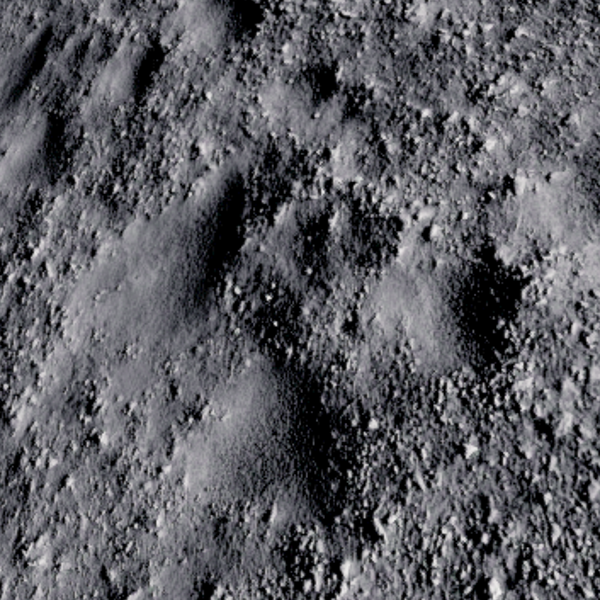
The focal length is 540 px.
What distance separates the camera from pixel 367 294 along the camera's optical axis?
126 inches

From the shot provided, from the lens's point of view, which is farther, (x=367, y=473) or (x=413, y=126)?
(x=413, y=126)

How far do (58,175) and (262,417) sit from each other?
343cm

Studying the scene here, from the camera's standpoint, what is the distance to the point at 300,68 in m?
4.47

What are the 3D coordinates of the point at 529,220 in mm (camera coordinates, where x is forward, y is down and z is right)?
(3017, -416, 1258)

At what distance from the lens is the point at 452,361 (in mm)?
2790

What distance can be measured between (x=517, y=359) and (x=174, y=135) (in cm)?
341

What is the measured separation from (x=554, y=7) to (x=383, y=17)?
4.00ft

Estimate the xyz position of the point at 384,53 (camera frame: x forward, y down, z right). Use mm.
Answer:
(4153, -1737, 621)

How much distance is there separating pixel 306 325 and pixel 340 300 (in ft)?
0.84

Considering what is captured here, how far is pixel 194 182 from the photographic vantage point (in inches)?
172

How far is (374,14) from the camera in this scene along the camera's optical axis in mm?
4405

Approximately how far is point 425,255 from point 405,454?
117 cm

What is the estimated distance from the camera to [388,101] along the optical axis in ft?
12.8

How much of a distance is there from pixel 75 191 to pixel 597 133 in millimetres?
4083

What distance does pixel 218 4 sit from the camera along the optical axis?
17.7 feet

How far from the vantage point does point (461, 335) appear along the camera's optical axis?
2842 millimetres

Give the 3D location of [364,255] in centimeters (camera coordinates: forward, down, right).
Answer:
(337, -25, 40)

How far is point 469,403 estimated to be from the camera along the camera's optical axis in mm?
2641

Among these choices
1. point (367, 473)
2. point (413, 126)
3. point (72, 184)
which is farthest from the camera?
point (72, 184)

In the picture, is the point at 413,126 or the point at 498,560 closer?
the point at 498,560

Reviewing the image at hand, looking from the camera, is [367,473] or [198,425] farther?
[198,425]

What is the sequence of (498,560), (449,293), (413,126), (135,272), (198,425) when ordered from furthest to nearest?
(135,272) → (413,126) → (198,425) → (449,293) → (498,560)
